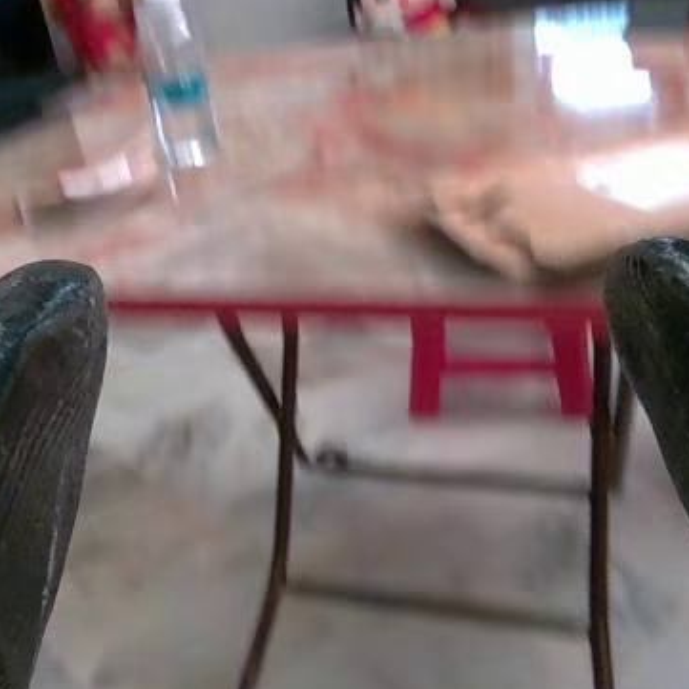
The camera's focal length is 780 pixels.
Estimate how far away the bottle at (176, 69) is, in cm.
64.8
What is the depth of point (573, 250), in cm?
35.4
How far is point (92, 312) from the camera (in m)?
0.092
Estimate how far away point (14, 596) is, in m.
0.066
